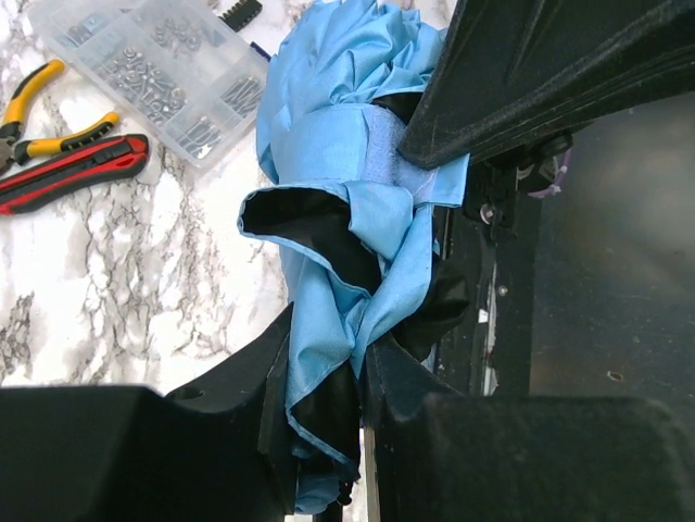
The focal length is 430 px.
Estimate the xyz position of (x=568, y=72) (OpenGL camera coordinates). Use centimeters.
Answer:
(5.4, 4.8, -10.4)

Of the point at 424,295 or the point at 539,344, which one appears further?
the point at 539,344

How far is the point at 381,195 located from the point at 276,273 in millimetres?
344

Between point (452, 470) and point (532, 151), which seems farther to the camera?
point (532, 151)

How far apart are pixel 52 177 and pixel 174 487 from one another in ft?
1.423

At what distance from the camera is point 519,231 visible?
550mm

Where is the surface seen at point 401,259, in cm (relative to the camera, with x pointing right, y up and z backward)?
(1.3, 0.2, -11.2)

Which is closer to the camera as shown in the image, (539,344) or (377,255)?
(377,255)

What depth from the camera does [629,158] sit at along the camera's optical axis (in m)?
0.637

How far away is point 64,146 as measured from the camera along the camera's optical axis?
1.290 feet

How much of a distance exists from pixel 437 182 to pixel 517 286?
0.445 m

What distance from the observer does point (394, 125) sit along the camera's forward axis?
0.136 metres

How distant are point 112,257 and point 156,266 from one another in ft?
0.133

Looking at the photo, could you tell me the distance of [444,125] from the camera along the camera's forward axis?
0.404ft

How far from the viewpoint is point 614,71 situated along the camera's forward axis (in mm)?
103

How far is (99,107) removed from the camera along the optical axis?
42.2 cm

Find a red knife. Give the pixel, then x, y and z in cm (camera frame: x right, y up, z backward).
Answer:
(71,174), at (-25.9, 8.5, -39.1)

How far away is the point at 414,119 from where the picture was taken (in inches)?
5.11

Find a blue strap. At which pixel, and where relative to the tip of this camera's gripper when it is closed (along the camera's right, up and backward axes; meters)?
(364, 147), offset (0.011, 0.055, 0.019)
